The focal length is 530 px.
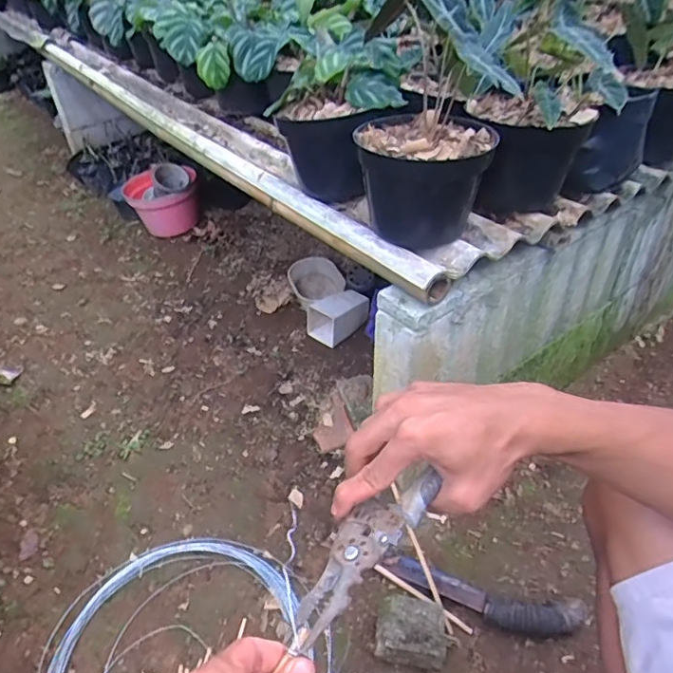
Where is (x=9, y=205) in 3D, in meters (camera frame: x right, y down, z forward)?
(-1.182, -0.474, 1.905)

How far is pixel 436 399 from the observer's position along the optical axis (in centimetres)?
39.5

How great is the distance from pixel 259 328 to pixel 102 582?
2.122 ft

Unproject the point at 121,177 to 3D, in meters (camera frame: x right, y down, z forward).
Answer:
(-0.721, -0.533, 1.769)

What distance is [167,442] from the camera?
1034 millimetres

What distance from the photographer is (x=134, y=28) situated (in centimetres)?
145.1

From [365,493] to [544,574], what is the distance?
0.588 m

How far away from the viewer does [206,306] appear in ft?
4.534

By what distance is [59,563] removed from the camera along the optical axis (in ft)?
2.780

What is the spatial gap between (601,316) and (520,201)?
1.220 feet

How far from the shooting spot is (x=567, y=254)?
2.706 ft

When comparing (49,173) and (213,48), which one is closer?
(213,48)

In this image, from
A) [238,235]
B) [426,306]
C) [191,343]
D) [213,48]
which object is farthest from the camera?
[238,235]

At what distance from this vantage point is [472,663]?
2.407 feet

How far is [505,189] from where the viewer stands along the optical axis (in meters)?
0.759

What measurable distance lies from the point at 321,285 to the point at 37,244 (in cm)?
96.6

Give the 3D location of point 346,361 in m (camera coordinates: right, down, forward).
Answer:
(0.023, 0.055, 1.181)

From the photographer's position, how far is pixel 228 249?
5.159 ft

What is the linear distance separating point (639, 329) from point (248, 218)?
1.182m

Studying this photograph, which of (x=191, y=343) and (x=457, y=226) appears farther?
(x=191, y=343)

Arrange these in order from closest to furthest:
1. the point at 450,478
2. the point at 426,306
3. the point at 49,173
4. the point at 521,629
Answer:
the point at 450,478 < the point at 426,306 < the point at 521,629 < the point at 49,173

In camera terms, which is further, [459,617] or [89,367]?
[89,367]

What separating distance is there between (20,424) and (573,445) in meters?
1.084
